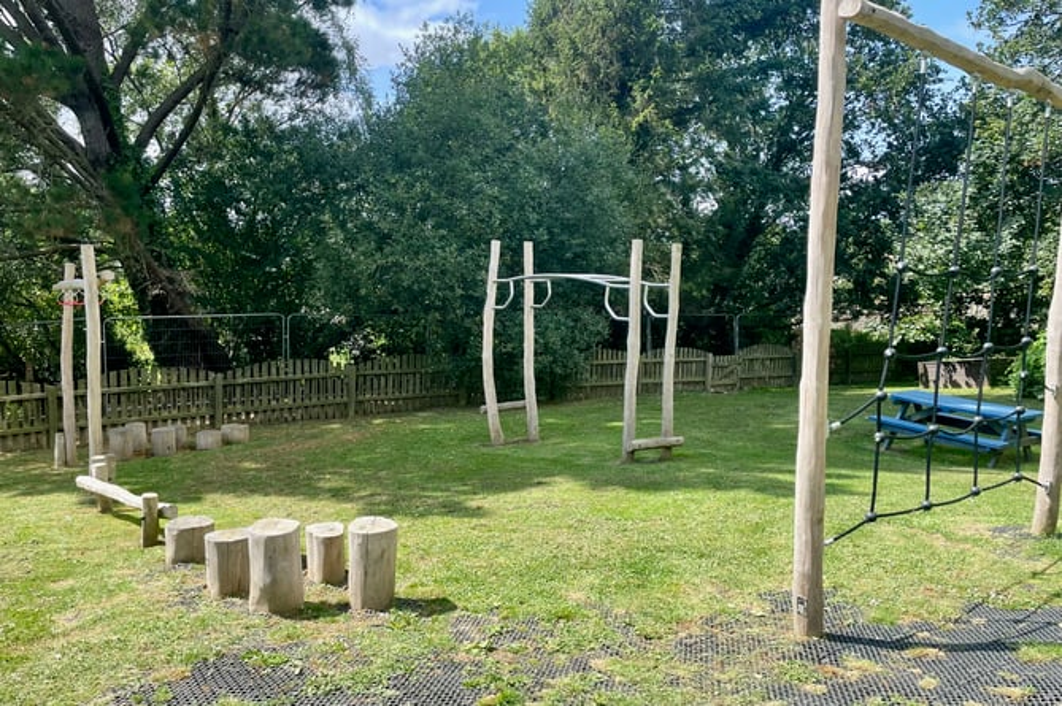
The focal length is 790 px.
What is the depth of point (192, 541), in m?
4.652
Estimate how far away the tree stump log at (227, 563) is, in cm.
411.7
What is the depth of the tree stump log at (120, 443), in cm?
841.4
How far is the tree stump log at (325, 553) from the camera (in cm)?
431.6
